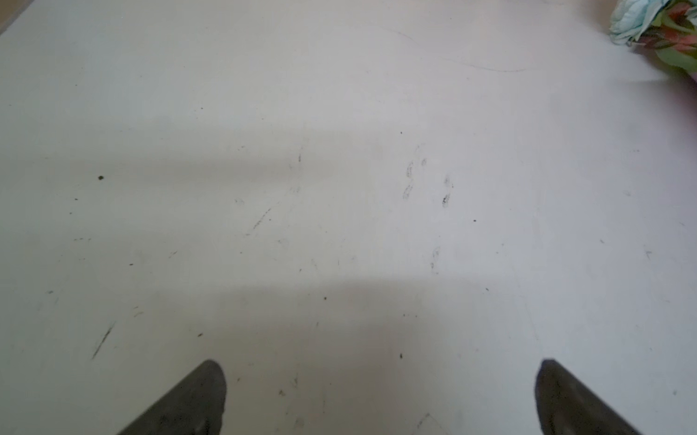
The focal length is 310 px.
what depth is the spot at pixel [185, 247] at 176 mm.
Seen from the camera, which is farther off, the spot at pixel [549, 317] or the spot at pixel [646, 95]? The spot at pixel [646, 95].
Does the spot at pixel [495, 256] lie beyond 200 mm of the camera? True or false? False.
